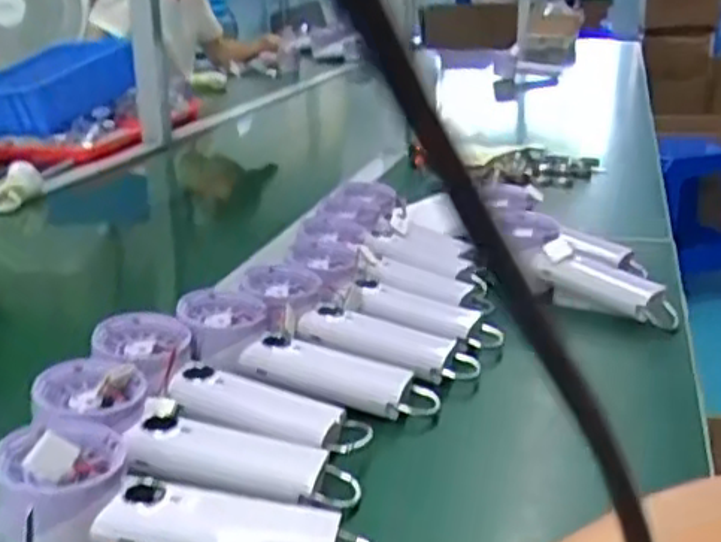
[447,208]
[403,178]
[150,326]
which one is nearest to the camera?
[150,326]

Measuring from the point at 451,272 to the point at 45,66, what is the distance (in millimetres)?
1194

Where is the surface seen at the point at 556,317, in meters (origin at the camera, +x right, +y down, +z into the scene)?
(0.182, 0.043, 0.798)

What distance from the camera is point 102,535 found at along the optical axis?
1.415ft

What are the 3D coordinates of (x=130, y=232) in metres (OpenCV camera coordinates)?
(-0.403, -0.068, 1.533)

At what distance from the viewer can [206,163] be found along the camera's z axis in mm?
2882

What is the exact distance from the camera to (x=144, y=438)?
51.2 cm

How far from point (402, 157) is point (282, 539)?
97.0 centimetres

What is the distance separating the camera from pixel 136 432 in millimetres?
518

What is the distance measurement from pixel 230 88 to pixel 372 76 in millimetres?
511

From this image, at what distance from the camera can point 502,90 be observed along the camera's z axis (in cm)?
241.3

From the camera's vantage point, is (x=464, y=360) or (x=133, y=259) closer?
(x=464, y=360)

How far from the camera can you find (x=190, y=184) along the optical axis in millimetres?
2899

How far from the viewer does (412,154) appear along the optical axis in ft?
4.277

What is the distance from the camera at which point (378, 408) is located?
58.7 centimetres

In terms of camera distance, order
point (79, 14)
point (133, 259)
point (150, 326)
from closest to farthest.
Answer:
point (150, 326)
point (133, 259)
point (79, 14)

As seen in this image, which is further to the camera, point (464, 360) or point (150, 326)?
point (464, 360)

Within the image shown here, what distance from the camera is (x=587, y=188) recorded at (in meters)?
1.242

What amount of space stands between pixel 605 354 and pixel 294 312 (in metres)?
0.285

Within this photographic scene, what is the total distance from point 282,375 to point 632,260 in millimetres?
408

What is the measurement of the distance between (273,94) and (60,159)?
4.267ft

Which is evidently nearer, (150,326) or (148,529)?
(148,529)

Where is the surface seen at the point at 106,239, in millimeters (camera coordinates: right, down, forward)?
(-428, -53, 1477)
